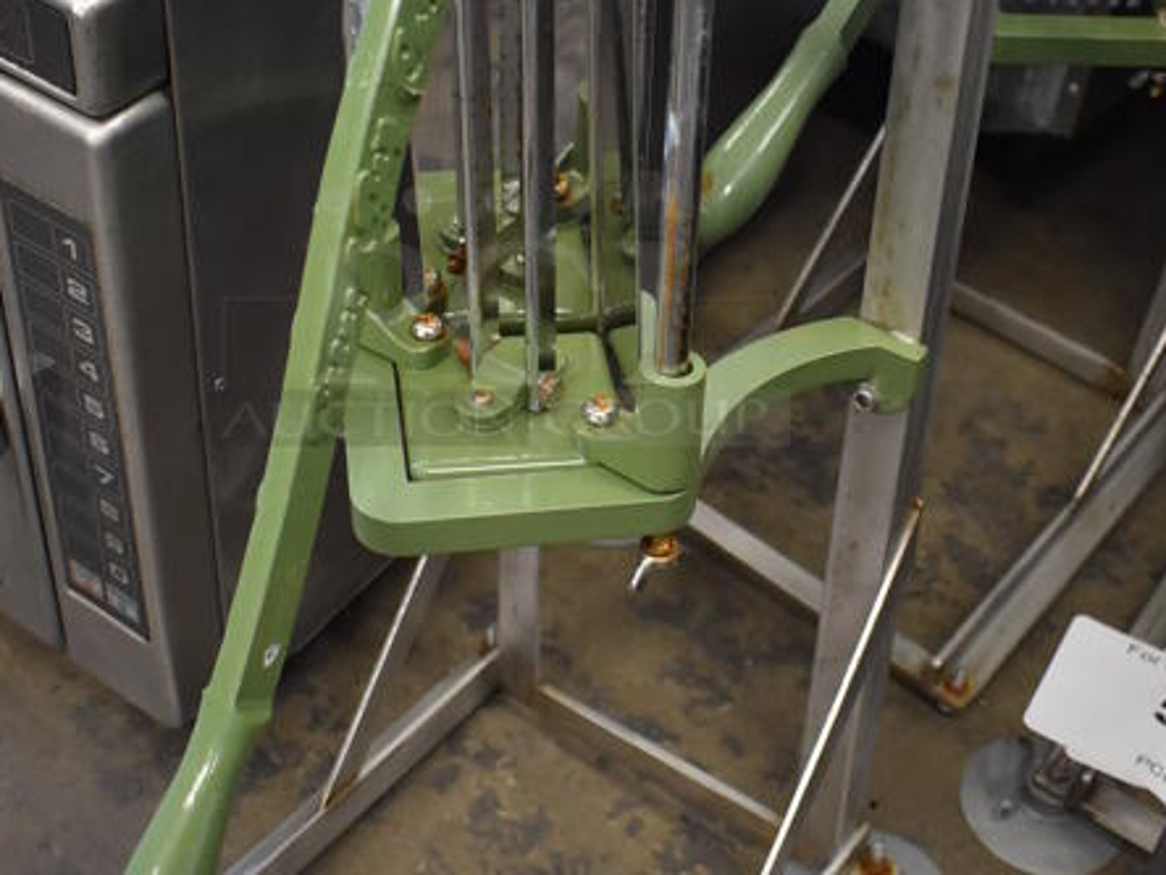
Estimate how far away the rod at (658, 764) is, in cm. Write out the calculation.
Edges: (533, 688), (774, 829)
True span ≈ 14.6 cm
Span in pixels = sqrt((774 - 533)^2 + (829 - 688)^2) = 279 px
Focal length ≈ 1800 px
Depth = focal length * true span / span in pixels = 1800 * 14.6 / 279 = 94.2 cm
